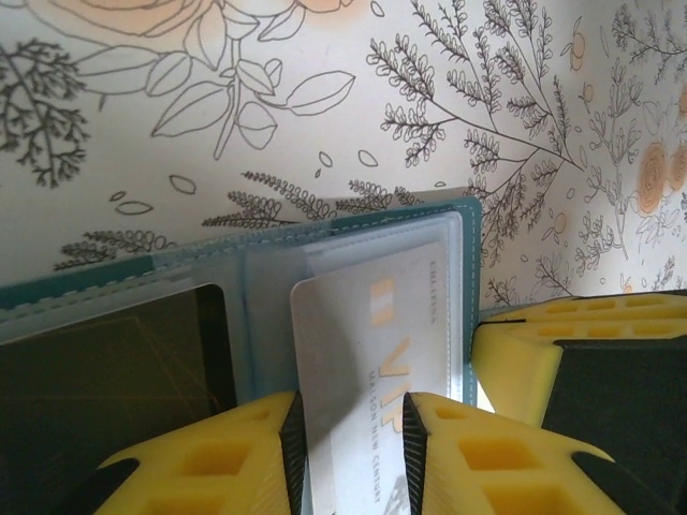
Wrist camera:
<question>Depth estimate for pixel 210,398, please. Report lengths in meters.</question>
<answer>Approx. 0.080 meters.</answer>
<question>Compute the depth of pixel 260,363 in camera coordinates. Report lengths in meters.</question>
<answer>Approx. 0.084 meters.</answer>
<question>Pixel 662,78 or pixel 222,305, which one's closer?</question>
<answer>Pixel 222,305.</answer>
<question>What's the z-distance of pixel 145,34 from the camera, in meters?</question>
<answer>Approx. 0.076 meters.</answer>
